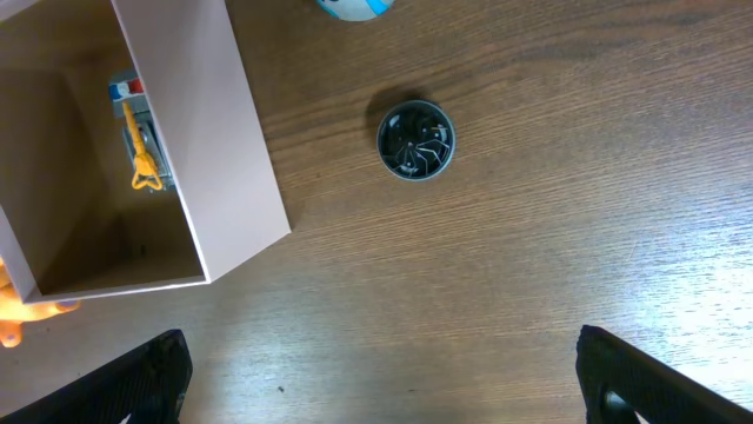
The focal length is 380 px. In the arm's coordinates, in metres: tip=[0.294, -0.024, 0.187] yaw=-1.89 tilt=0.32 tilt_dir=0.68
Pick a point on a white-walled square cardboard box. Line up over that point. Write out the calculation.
White-walled square cardboard box: at (100, 239)
Going straight down, the gripper lands at: (448, 191)
Gap right in the picture ≈ -0.329 m
Gap up in the picture ≈ -0.065 m
Picture right, in the arm's axes = (cos(yaw), sin(yaw)) = (cos(-1.89), sin(-1.89)) = (-0.314, -0.949)
Picture up, in the arm's axes = (-sin(yaw), cos(yaw)) = (0.949, -0.314)
Move = gap right × picture right + gap up × picture up = -0.329 × (-0.314, -0.949) + (-0.065) × (0.949, -0.314) = (0.042, 0.333) m
New position = tip + move = (0.294, -0.024) + (0.042, 0.333) = (0.336, 0.309) m
Distance to move = √(0.042² + 0.333²) = 0.336 m
Lined up before moving (within 0.02 m)? 0.336 ≥ 0.02, so no
